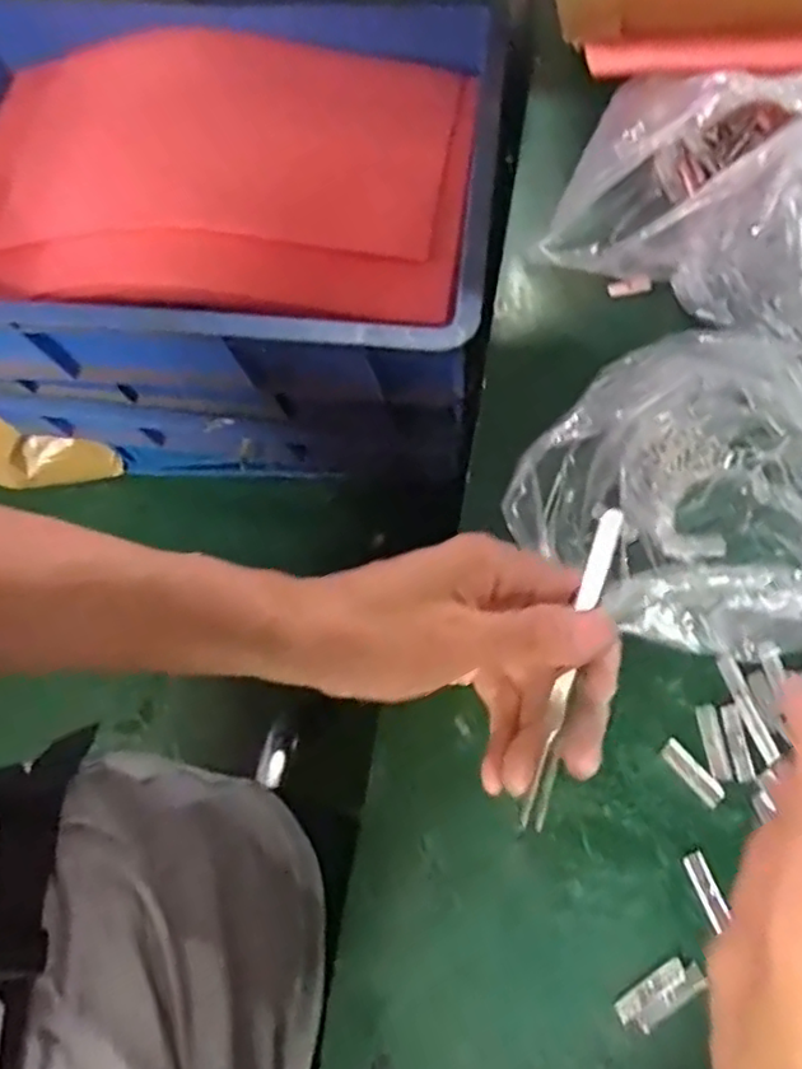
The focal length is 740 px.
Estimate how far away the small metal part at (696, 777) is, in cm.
32.4
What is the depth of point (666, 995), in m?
0.289
